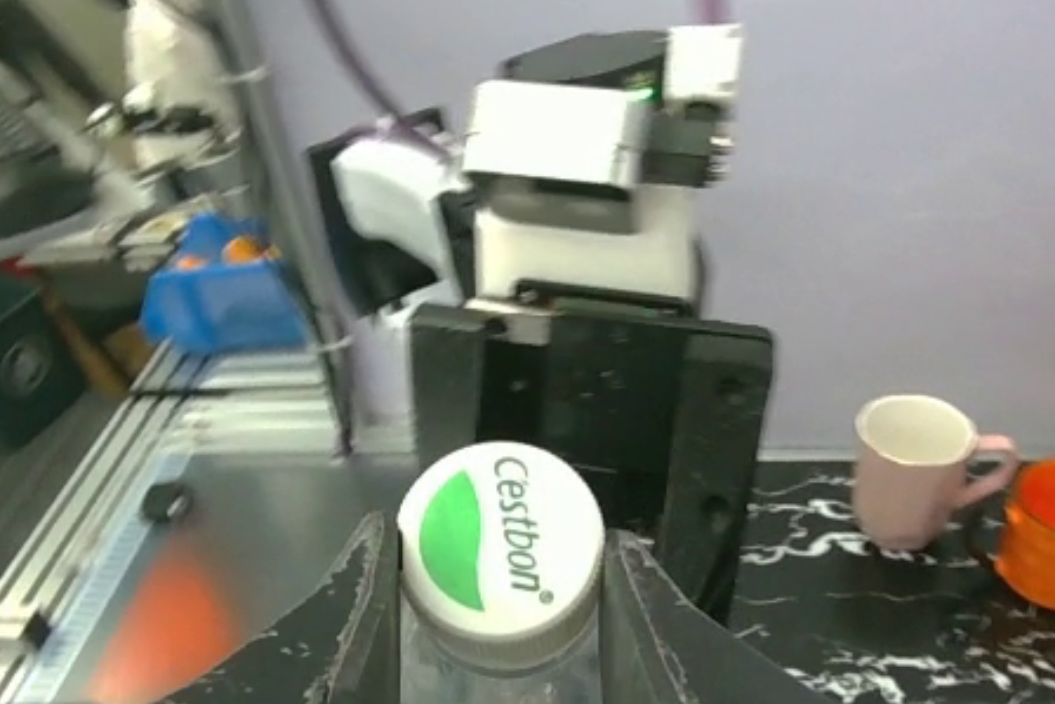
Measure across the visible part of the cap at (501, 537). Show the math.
Physical span ≈ 3.3 cm
Edge pixels: (501, 443), (501, 667)
Span in the image = 667 − 443 = 224 px
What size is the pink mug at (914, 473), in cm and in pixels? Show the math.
Physical span ≈ 12.1 cm
Edge pixels: (856, 473), (1016, 473)
Span in the image = 1016 − 856 = 160 px
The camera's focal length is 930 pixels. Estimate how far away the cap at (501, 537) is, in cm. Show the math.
Distance = focal length × physical span ÷ span in the image = 930 × 3.3 ÷ 224 = 13.7 cm
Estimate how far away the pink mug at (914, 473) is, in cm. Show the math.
Distance = focal length × physical span ÷ span in the image = 930 × 12.1 ÷ 160 = 70.3 cm
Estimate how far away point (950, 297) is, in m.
0.789
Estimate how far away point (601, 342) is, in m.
0.246
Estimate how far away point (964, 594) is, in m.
0.717
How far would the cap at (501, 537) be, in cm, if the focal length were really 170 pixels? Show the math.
Distance = focal length × physical span ÷ span in the image = 170 × 3.3 ÷ 224 = 2.5 cm
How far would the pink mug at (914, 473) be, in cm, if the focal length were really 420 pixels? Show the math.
Distance = focal length × physical span ÷ span in the image = 420 × 12.1 ÷ 160 = 31.8 cm
